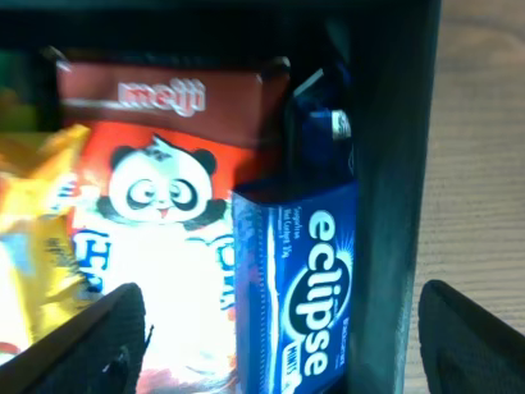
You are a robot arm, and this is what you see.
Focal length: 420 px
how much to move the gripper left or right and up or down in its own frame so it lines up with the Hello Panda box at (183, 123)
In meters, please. left: 0.029m / up: 0.030m
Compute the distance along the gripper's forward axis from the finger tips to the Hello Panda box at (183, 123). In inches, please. ~1.8in
